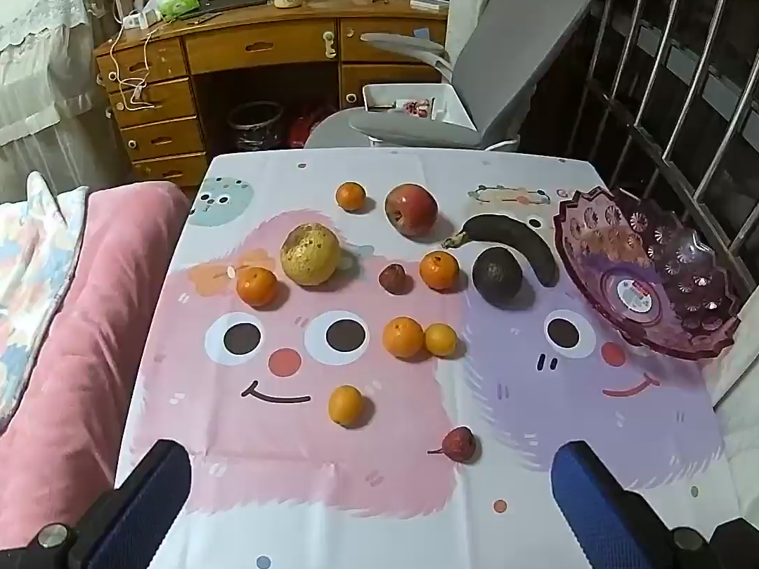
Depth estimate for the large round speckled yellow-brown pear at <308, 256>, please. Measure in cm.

46.0 cm from the camera.

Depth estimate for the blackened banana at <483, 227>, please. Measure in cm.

53.2 cm from the camera.

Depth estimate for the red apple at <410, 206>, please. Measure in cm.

50.3 cm from the camera.

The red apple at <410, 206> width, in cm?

About 6.7 cm across.

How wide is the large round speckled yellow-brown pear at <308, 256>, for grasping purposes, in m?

Best guess: 0.065 m.

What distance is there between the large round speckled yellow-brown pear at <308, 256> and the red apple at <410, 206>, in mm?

About 140 mm.

